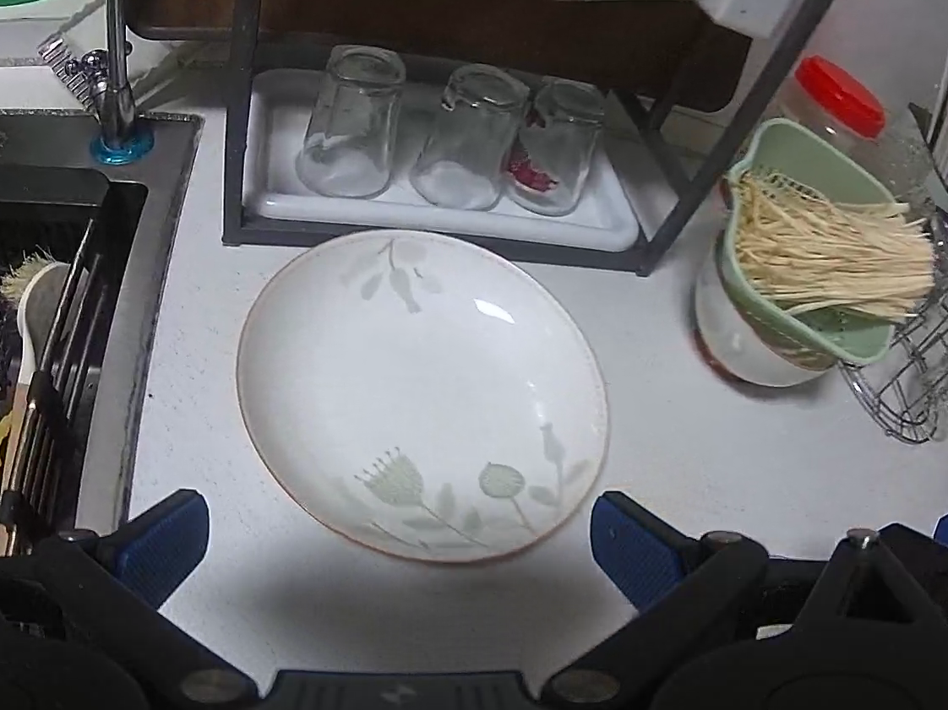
What does the plate located at (423, 398) measure across? Answer in millimeters.
183 millimetres
Depth-wise, the tap located at (128, 138) or the plate located at (423, 398): which comes first?
The plate
